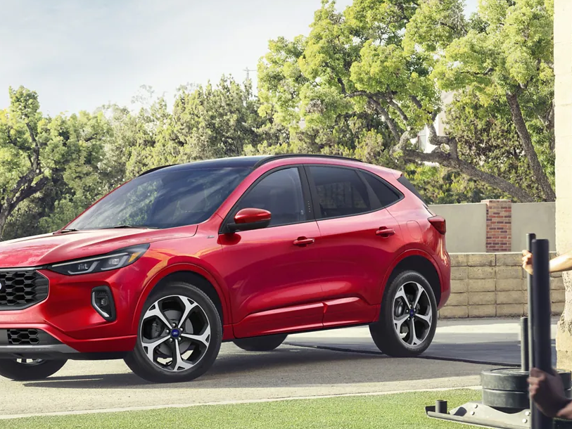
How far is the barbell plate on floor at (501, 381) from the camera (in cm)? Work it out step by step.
Edge pixels: (480, 377), (527, 380)
Actual size ~ 22.7 cm
Size in the image = sqrt((527 - 480)**2 + (380 - 377)**2) = 47 px
Focal length ~ 1300 px
Depth = focal length * actual size / size in the image = 1300 * 22.7 / 47 = 627.9 cm
